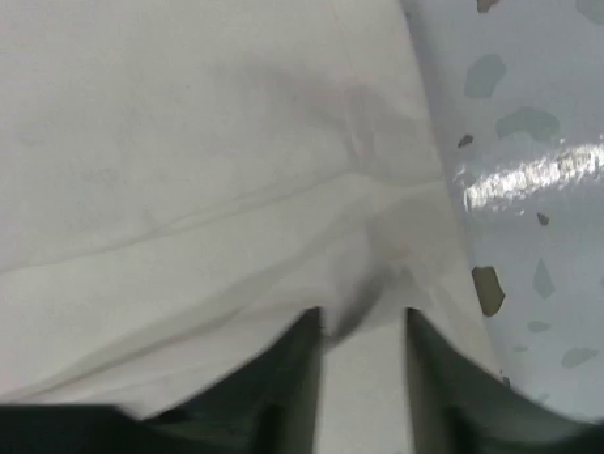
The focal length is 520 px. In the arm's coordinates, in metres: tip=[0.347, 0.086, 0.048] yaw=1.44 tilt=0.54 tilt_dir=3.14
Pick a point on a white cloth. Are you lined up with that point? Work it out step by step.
White cloth: at (187, 147)
Going straight down, the gripper lands at: (372, 273)
Error right in the picture ≈ -0.061 m
Error up in the picture ≈ 0.045 m
Picture right, in the arm's axes = (cos(yaw), sin(yaw)) = (cos(1.44), sin(1.44)) = (0.130, 0.991)
Picture up, in the arm's axes = (-sin(yaw), cos(yaw)) = (-0.991, 0.130)
Move = error right * picture right + error up * picture up = -0.061 * (0.130, 0.991) + 0.045 * (-0.991, 0.130) = (-0.053, -0.055) m
New position = tip + move = (0.347, 0.086) + (-0.053, -0.055) = (0.294, 0.031) m
Distance to move = sqrt((-0.053)^2 + (-0.055)^2) = 0.076 m
Lined up (within 0.02 m)? 0.076 >= 0.02, so no
